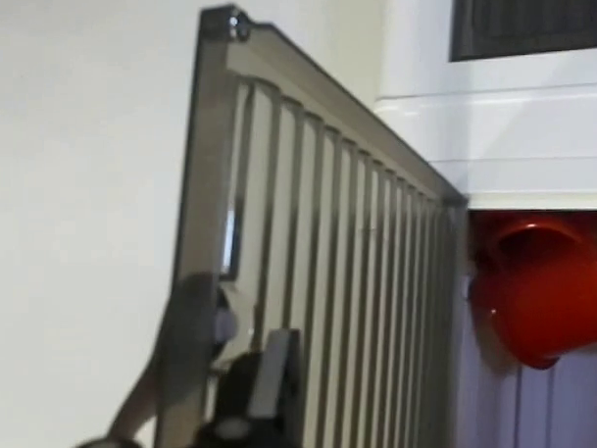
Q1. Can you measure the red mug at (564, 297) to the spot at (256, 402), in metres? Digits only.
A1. 0.342

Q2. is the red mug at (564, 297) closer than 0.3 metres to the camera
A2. no

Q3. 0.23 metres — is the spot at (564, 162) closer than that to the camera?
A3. no

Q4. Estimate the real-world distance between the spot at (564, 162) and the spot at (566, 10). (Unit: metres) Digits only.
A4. 0.069

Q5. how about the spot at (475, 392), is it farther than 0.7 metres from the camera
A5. no

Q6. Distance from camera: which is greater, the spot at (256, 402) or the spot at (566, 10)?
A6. spot at (566, 10)

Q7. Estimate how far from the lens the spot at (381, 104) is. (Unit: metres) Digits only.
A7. 0.350

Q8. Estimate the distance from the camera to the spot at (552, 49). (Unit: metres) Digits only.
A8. 0.314

